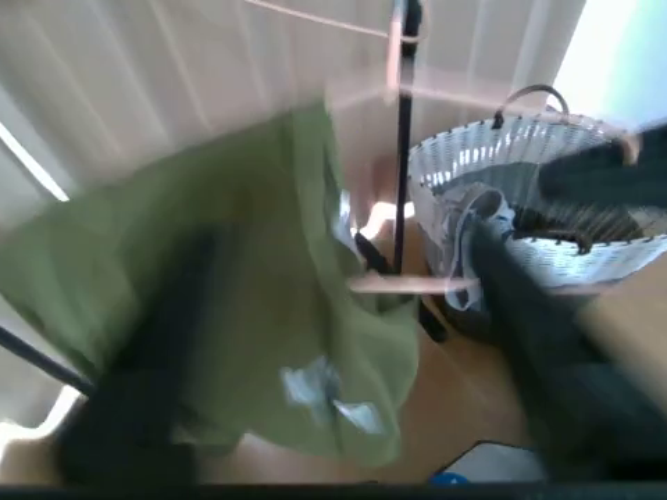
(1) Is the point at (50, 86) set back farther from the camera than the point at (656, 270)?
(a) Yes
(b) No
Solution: b
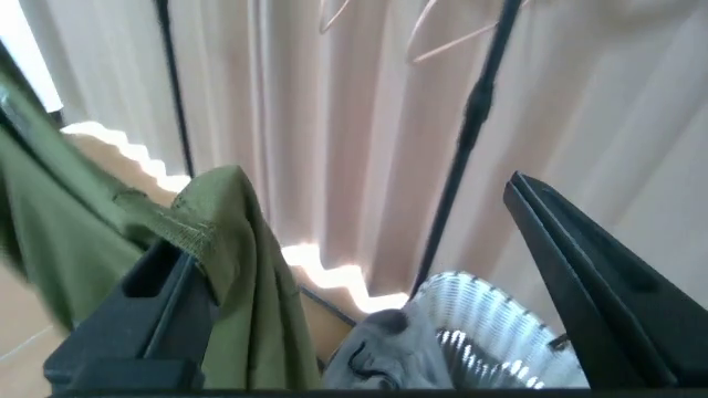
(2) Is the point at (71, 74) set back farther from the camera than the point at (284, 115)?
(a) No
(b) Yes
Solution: b
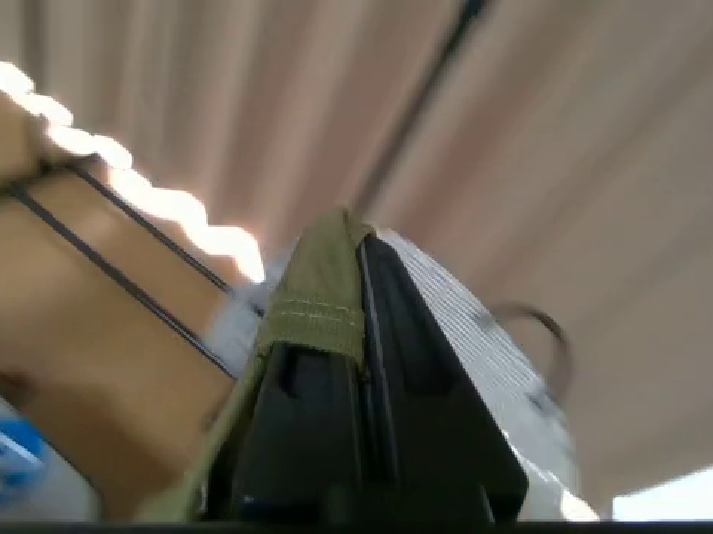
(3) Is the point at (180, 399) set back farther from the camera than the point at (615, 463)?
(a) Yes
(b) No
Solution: b
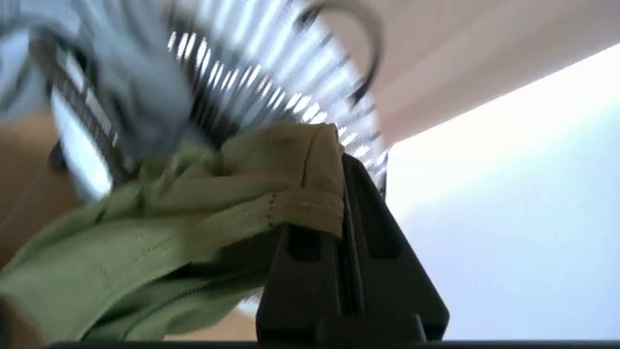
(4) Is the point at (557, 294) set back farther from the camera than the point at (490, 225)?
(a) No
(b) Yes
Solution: a
